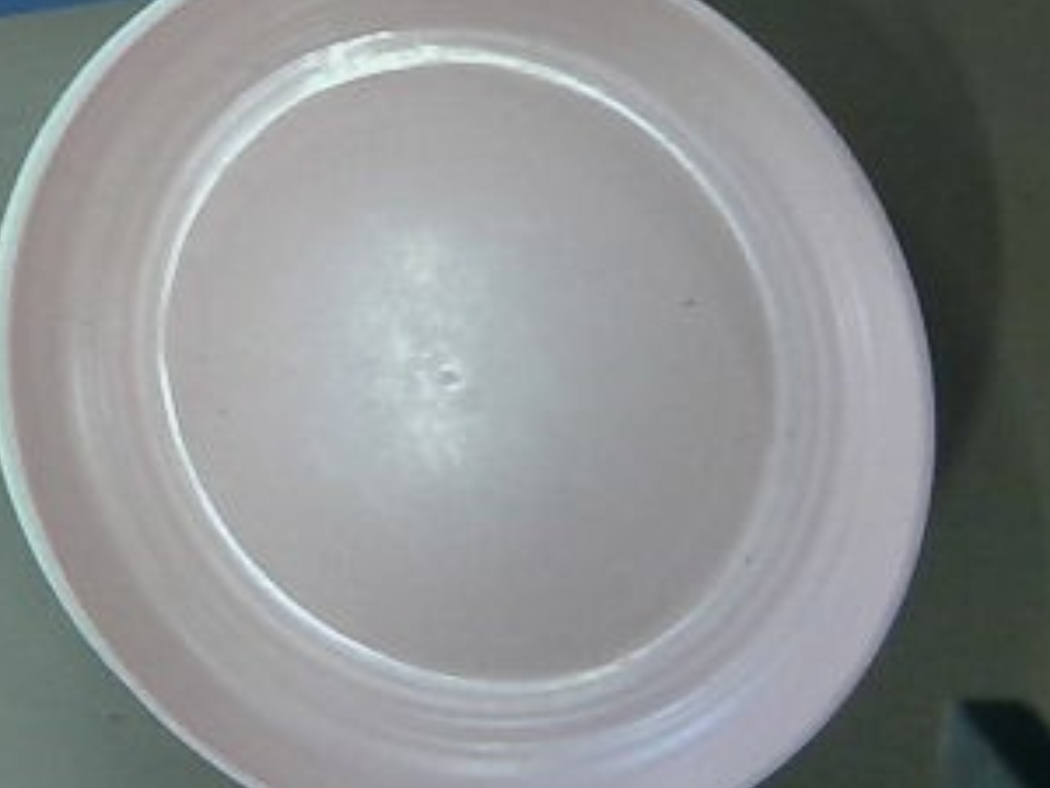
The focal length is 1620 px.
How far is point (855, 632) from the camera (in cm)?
33.6
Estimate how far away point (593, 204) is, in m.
0.358
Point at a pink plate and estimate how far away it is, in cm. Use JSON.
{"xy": [456, 351], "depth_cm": 37.1}
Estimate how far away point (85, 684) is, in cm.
41.3
